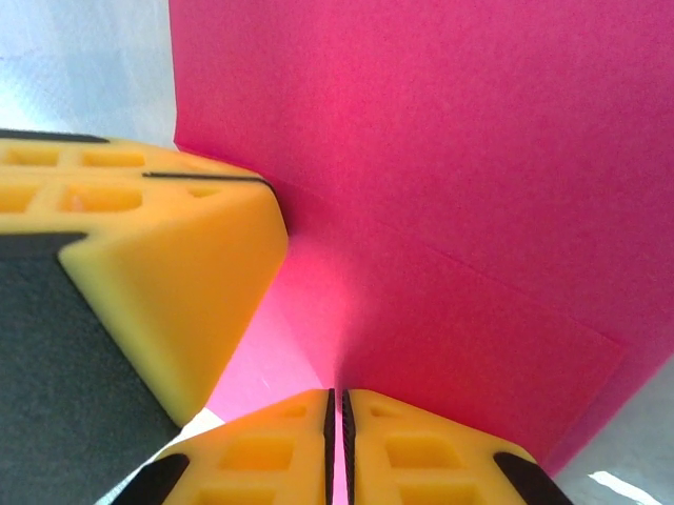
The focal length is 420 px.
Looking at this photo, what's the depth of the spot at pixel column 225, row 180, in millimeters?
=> 74 millimeters
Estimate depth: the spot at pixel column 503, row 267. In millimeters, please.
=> 61 millimeters
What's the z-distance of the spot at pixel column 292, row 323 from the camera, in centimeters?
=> 9.6 centimeters
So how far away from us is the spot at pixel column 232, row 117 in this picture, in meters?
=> 0.081 meters
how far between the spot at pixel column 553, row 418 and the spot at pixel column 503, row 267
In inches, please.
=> 1.1 inches
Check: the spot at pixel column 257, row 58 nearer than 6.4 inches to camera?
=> yes
